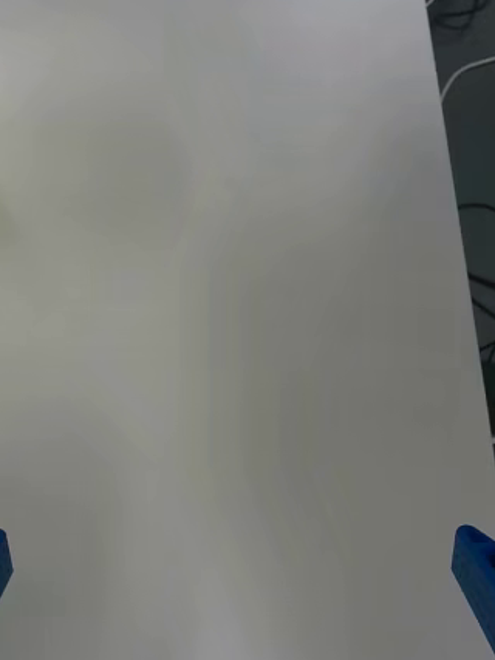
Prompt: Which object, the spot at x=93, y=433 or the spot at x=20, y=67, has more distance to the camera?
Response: The spot at x=20, y=67

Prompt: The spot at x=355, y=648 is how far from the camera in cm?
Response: 36.7 centimeters

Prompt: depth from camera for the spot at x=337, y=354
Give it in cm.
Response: 46.6 centimeters

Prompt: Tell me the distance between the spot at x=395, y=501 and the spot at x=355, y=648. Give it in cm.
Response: 9.9 centimeters

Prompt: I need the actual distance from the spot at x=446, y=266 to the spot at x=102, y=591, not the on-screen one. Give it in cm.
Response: 36.6 centimeters

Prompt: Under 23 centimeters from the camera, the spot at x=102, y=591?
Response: No

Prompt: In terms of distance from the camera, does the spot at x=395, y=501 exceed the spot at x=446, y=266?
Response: No

